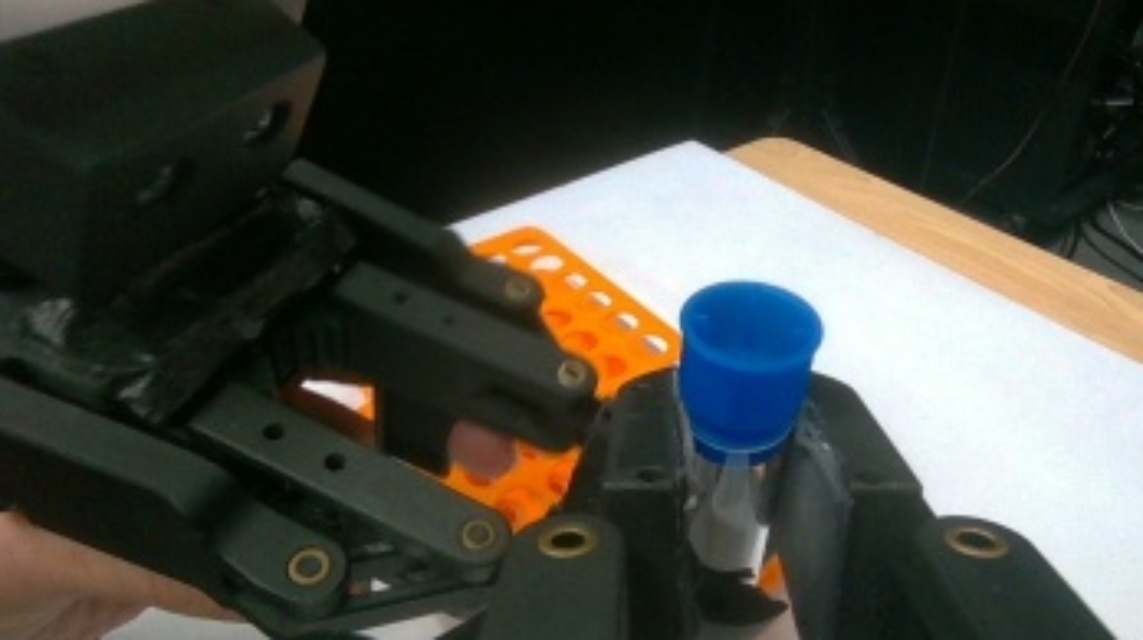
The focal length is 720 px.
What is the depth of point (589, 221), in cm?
50.3
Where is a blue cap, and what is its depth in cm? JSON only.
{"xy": [750, 326], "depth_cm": 7.3}
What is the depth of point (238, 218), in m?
0.119
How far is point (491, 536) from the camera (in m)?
0.104
